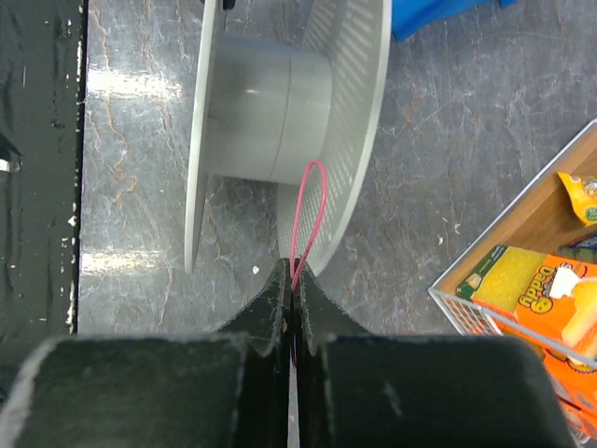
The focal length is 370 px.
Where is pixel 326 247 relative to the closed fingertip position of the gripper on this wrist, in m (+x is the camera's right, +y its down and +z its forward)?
(0.016, -0.008, 0.014)

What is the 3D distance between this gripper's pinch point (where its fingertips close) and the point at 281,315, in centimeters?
5.9

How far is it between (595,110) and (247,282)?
46.3 centimetres

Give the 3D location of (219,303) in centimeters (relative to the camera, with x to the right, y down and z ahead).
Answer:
(-7.1, 7.3, 33.7)

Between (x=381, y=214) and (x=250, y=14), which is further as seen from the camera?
(x=381, y=214)

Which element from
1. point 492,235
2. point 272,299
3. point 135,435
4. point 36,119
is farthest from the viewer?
point 492,235

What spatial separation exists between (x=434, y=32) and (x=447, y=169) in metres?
0.14

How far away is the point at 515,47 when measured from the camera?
0.40 m

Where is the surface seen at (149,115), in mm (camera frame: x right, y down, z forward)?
(-126, -93, 309)

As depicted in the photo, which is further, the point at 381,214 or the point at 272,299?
the point at 381,214

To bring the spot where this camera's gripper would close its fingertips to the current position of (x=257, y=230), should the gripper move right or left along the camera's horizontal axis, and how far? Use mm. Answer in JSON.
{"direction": "left", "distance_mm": 34}

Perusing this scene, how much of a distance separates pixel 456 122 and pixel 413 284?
0.588 feet

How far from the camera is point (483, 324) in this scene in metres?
0.34

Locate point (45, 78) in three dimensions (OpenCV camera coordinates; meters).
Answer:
(-0.199, -0.115, 0.286)

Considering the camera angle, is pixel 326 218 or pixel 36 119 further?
pixel 36 119

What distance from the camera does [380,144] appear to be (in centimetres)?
36.7

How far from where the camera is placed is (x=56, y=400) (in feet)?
0.10

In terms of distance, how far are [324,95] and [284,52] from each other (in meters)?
0.03

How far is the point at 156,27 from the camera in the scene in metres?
0.30

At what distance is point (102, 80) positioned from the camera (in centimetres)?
29.8

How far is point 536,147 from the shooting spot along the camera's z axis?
1.377ft

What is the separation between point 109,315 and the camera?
313 millimetres

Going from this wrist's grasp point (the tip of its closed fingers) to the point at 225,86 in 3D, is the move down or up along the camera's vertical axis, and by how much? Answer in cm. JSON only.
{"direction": "up", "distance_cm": 8.6}

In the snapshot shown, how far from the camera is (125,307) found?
316 mm

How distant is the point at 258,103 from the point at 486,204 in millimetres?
325

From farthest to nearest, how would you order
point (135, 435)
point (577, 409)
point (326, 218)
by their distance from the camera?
point (577, 409)
point (326, 218)
point (135, 435)

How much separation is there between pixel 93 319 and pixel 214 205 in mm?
141
